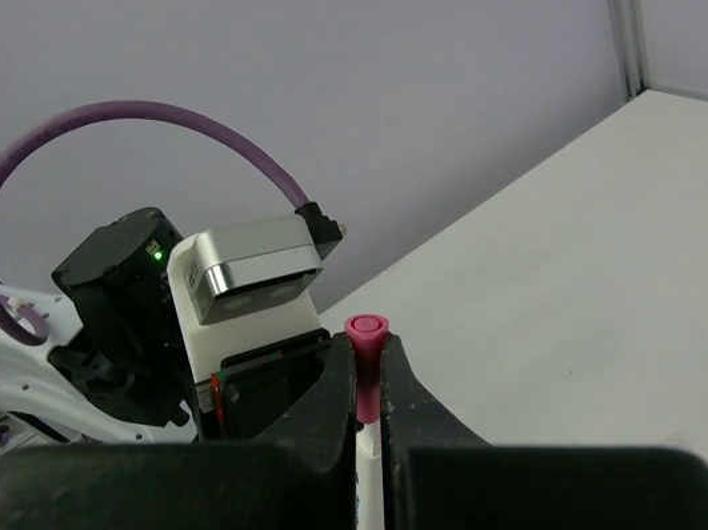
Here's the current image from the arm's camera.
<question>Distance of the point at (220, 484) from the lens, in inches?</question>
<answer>1.3 in</answer>
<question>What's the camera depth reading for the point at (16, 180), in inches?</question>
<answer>23.8 in</answer>
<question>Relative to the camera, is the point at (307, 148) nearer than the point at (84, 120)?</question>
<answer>nope</answer>
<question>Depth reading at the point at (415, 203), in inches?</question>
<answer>31.6 in</answer>
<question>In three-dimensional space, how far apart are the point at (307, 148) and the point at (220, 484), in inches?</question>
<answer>27.4 in</answer>
